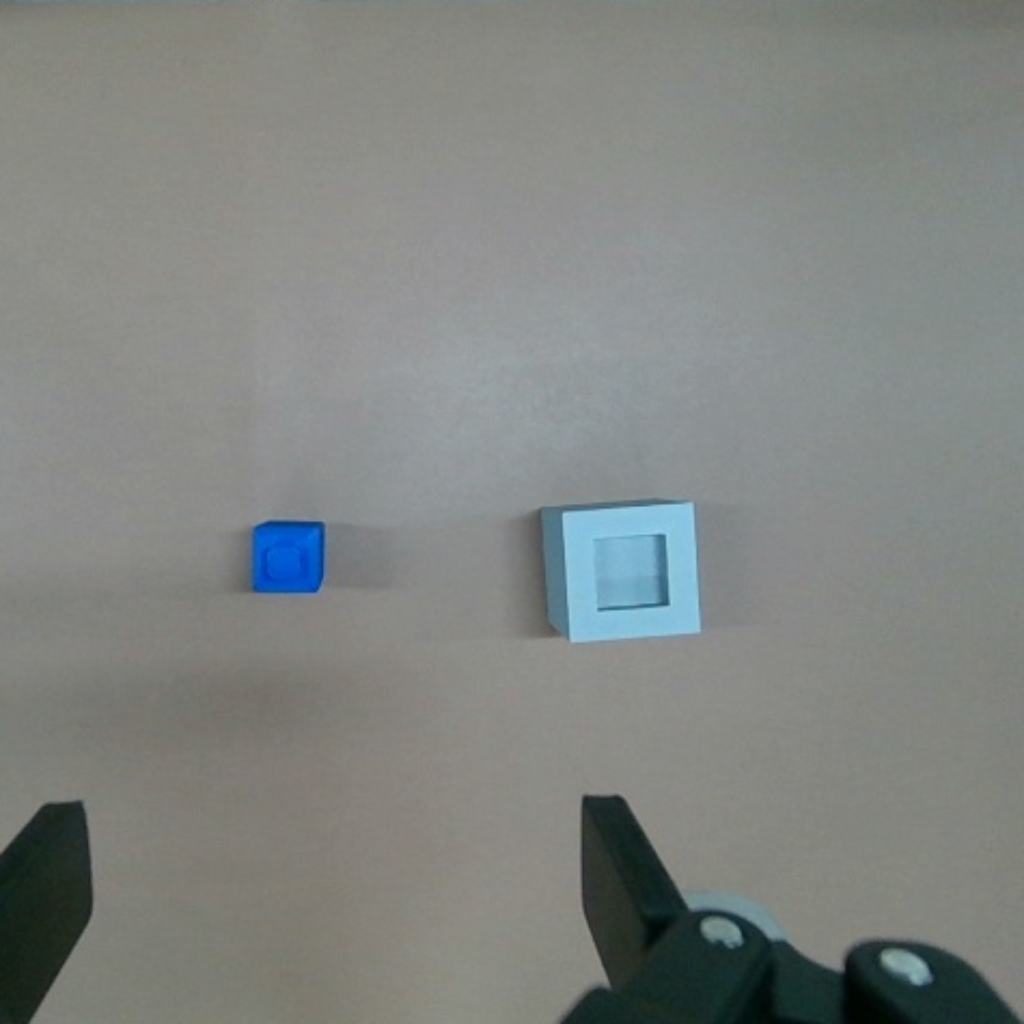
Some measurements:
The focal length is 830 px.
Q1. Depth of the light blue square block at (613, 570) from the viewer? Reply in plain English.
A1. The range from the camera to the light blue square block at (613, 570) is 0.578 m.

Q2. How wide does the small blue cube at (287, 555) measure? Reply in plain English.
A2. The small blue cube at (287, 555) is roughly 0.049 m across.

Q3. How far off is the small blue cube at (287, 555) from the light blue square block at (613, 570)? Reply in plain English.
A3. As the crow flies, the light blue square block at (613, 570) to the small blue cube at (287, 555) is 0.225 m.

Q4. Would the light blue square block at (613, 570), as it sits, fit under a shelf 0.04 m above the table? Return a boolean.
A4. False

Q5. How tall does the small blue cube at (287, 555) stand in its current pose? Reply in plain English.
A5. The small blue cube at (287, 555) rises 0.076 m from the table.

